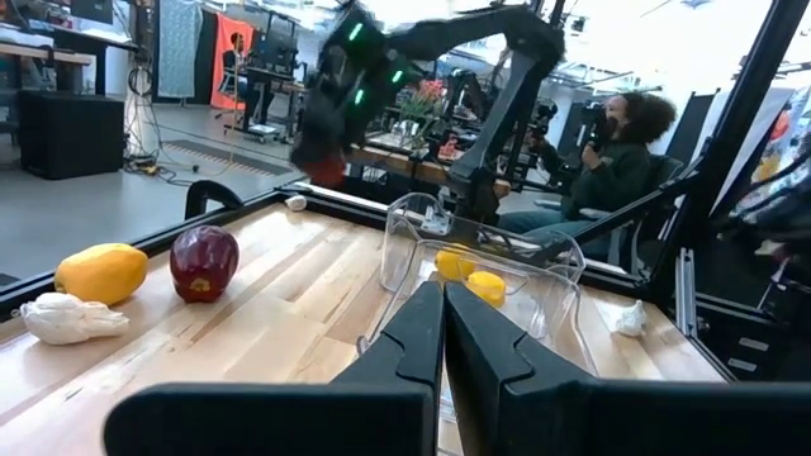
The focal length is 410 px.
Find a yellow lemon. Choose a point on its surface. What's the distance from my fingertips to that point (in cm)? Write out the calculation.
Where the fingertips would meet: pixel (446, 303), depth ≈ 11.0 cm
Yellow lemon: pixel (485, 284), depth ≈ 54.3 cm
Ahead = object depth - fingertip depth = 54.3 - 11.0 = 43.3 cm
Right of the fingertips ≈ 9.3 cm
Down from the fingertips ≈ 5.1 cm
Distance = √(ahead² + right² + down²) = √(43.3² + 9.3² + 5.1²) = 44.6 cm
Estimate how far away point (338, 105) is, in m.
0.564
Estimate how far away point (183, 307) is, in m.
0.409
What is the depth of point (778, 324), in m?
0.715
